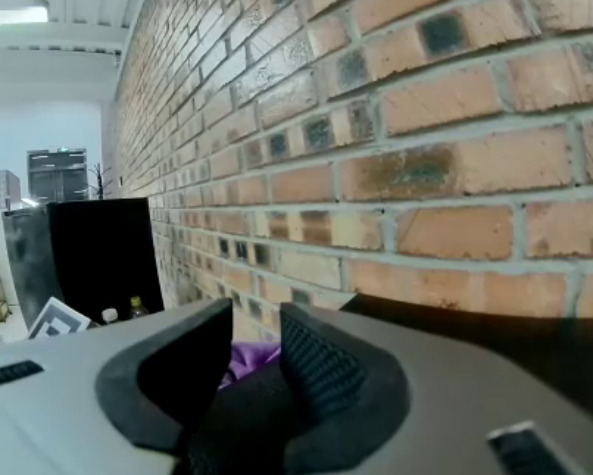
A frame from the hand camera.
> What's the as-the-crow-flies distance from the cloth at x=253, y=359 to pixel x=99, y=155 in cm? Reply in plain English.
Between the cloth at x=253, y=359 and pixel x=99, y=155, the distance is 378.7 cm.
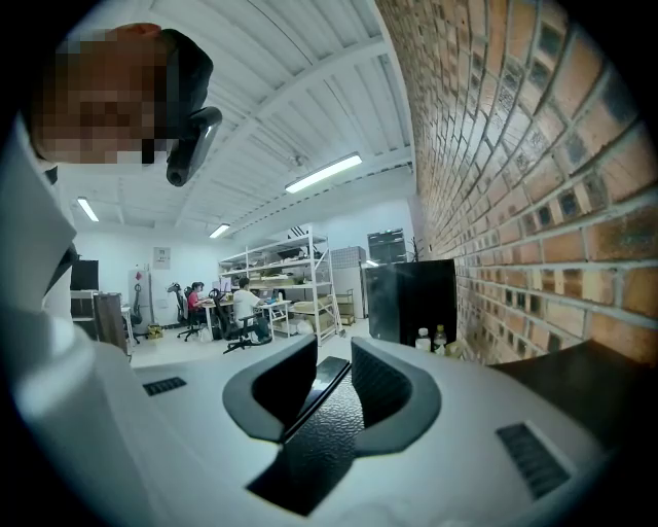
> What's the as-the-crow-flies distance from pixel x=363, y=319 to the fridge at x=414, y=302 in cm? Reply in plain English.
Between pixel x=363, y=319 and the fridge at x=414, y=302, the distance is 330.0 cm.
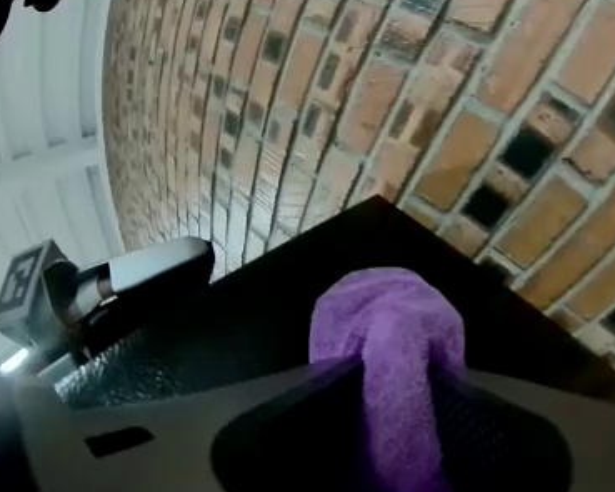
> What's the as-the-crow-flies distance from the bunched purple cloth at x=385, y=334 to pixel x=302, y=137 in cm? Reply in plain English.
Between the bunched purple cloth at x=385, y=334 and pixel x=302, y=137, the distance is 32.3 cm.
